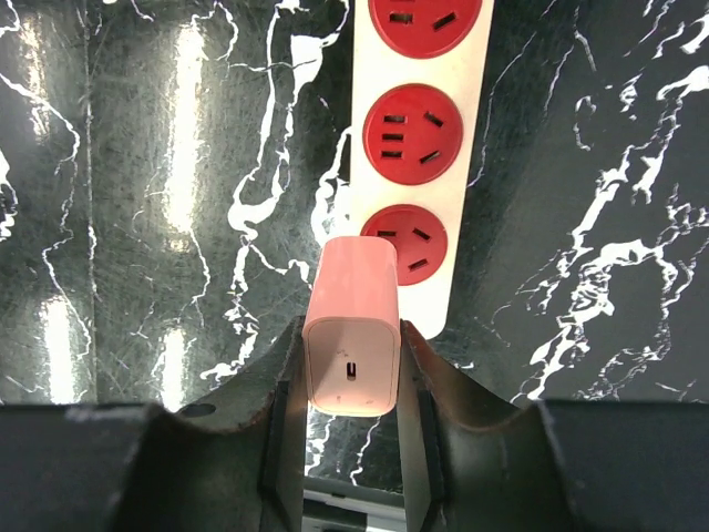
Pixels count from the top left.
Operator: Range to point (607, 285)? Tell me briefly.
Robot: The camera sees point (607, 285) at a depth of 220 millimetres.
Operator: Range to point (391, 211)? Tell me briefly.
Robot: The camera sees point (391, 211) at a depth of 174 millimetres.
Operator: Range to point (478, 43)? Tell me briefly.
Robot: The camera sees point (478, 43) at a depth of 145 millimetres.
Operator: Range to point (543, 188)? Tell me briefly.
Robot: The camera sees point (543, 188) at a depth of 198 millimetres.
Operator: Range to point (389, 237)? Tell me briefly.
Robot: The camera sees point (389, 237) at a depth of 178 millimetres.
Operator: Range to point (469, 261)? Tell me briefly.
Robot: The camera sees point (469, 261) at a depth of 216 millimetres.
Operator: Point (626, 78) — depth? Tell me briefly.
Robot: Seen from the camera, point (626, 78) lies at a depth of 175 millimetres.
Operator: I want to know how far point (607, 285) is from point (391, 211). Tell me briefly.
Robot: The 3D distance between point (607, 285) and point (391, 211) comes to 127 millimetres.
